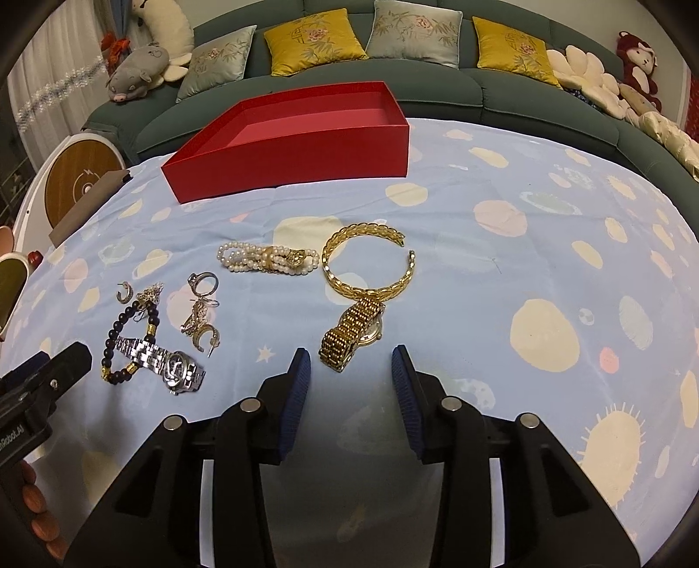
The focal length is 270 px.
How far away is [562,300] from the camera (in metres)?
0.133

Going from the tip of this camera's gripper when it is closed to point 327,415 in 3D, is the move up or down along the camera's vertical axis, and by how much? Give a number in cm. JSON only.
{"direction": "down", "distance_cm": 2.4}

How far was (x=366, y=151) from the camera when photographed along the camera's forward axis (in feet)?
0.667

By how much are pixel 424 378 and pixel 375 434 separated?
0.037 metres

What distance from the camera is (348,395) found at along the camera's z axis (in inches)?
4.62

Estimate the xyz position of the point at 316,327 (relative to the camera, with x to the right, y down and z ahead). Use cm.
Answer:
(-1.8, 2.3, 14.2)

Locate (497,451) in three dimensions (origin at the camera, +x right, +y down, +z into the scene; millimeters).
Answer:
(46, 53, 63)

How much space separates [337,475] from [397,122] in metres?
0.288

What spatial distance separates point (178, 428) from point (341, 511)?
0.074 metres

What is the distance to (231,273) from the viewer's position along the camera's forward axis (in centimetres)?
17.3

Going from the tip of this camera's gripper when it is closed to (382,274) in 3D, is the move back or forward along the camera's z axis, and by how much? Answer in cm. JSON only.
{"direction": "forward", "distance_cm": 3.0}

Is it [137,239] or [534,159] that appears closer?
[137,239]

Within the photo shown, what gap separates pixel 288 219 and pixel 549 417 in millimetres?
212

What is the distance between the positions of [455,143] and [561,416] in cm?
29.3

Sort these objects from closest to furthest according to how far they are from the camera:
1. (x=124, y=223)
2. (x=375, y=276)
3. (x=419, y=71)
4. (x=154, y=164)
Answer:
(x=375, y=276) < (x=124, y=223) < (x=154, y=164) < (x=419, y=71)

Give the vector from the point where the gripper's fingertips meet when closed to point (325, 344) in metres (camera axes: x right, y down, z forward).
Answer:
(-0.013, -0.007, 0.000)

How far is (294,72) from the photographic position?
86.0 cm

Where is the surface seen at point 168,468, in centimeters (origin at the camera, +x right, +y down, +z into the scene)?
(-4.7, 4.8, 4.6)

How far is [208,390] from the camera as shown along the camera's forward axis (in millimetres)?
122

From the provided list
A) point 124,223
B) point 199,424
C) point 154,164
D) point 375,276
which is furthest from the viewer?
point 154,164

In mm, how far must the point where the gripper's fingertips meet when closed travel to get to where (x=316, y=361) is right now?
17

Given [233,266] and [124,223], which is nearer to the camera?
[233,266]

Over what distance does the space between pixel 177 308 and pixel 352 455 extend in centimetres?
14.5

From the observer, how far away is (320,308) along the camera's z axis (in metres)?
0.149

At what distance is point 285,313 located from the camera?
5.86 inches

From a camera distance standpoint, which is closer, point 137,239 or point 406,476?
point 406,476

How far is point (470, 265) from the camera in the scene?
0.516 feet
